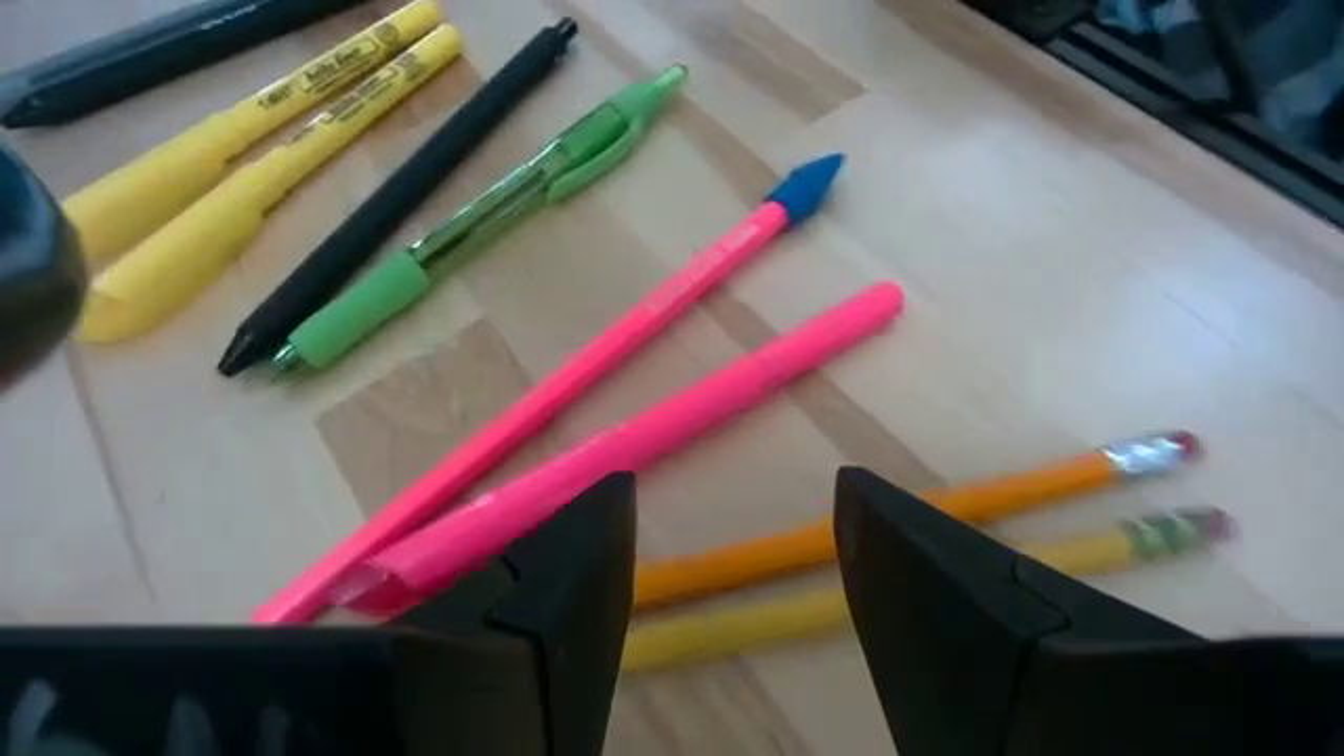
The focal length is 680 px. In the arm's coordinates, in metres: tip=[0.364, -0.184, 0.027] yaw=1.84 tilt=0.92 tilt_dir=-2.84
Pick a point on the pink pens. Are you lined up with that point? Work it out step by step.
Pink pens: at (628, 439)
Where the gripper would land if lowered vertically: (736, 562)
Error right in the picture ≈ -0.021 m
Error up in the picture ≈ 0.025 m
Picture right, in the arm's axes = (cos(yaw), sin(yaw)) = (cos(1.84), sin(1.84)) = (-0.266, 0.964)
Picture up, in the arm's axes = (-sin(yaw), cos(yaw)) = (-0.964, -0.266)
Move = error right × picture right + error up × picture up = -0.021 × (-0.266, 0.964) + 0.025 × (-0.964, -0.266) = (-0.019, -0.027) m
Goal = tip + move = (0.364, -0.184) + (-0.019, -0.027) = (0.345, -0.211) m
Length of the move = √((-0.019)² + (-0.027)²) = 0.033 m
Lined up (within 0.02 m)? 0.033 ≥ 0.02, so no
